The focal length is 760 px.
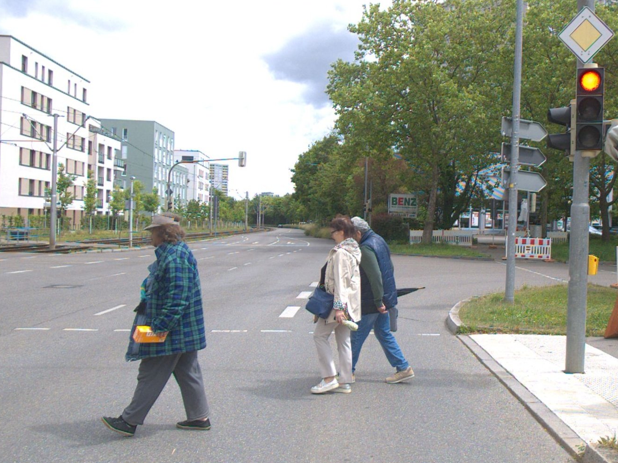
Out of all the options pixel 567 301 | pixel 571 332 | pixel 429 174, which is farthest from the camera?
pixel 429 174

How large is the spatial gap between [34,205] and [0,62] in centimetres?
1433

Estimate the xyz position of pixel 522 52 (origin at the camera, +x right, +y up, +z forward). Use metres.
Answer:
(3.96, 3.17, 13.76)

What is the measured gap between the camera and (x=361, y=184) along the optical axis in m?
59.5

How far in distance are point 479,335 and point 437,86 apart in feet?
107

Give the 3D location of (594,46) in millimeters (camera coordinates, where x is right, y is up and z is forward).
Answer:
(2941, 1827, 7597)

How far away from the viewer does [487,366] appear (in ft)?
27.3

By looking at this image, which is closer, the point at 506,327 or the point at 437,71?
the point at 506,327

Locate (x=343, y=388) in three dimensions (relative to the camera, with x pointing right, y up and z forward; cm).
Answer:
(32, -139, 702)

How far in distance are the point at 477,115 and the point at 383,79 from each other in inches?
298

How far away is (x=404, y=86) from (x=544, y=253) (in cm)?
1158

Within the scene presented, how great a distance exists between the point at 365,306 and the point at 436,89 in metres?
36.3

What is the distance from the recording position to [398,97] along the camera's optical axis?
42728 millimetres

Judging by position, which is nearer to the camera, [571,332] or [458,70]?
[571,332]

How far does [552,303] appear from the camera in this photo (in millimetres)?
14131

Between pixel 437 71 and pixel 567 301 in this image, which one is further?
pixel 437 71

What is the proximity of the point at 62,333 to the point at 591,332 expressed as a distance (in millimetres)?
7504

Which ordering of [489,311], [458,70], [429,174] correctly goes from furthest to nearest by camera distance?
[429,174] > [458,70] > [489,311]

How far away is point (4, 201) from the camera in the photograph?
73.5 metres

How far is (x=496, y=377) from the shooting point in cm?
769

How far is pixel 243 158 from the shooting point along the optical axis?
2098 inches

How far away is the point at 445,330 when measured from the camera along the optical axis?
11287mm

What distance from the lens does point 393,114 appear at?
44.3 meters
